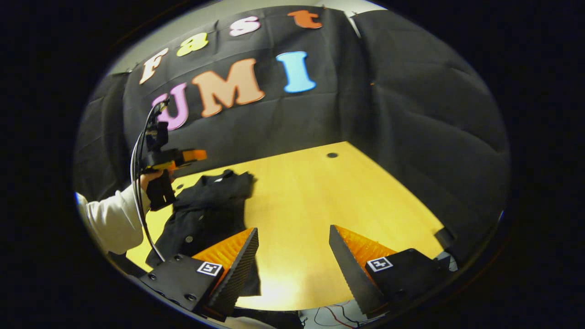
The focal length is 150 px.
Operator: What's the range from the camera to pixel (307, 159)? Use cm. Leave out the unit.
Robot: 69.7
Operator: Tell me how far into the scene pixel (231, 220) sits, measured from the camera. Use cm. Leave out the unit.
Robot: 40.8
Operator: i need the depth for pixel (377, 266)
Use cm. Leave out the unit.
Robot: 6.3
